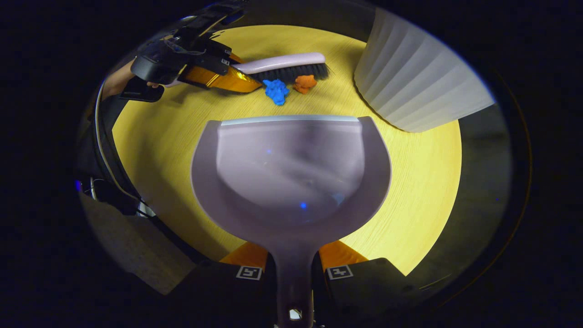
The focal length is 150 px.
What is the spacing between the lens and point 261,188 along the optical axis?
15.2cm

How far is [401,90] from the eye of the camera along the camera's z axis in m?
0.12

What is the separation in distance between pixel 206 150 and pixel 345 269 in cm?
17.6

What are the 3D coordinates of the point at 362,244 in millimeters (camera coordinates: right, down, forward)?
(107, 133, 173)

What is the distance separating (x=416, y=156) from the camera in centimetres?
18.9

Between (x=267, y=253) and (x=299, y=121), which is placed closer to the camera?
(x=267, y=253)

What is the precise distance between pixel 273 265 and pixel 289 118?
6.35 inches

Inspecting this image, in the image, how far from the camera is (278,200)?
5.84 inches

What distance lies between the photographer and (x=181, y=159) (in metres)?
0.19

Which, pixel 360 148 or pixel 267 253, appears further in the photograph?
pixel 360 148

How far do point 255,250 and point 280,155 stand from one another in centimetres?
11.1

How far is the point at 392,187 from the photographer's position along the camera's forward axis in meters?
0.18

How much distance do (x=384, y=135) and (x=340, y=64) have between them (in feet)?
0.63

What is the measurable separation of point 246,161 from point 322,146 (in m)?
0.09

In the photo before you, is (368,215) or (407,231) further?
(407,231)

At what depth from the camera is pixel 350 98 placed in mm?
205

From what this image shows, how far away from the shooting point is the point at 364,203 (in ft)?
0.41

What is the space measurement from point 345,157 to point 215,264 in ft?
0.54

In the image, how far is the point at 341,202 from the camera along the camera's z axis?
5.70 inches

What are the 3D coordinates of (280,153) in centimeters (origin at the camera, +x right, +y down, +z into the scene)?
(-1.3, -1.7, 16.0)

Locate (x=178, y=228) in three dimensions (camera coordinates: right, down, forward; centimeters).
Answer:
(-20.6, 12.4, 18.1)
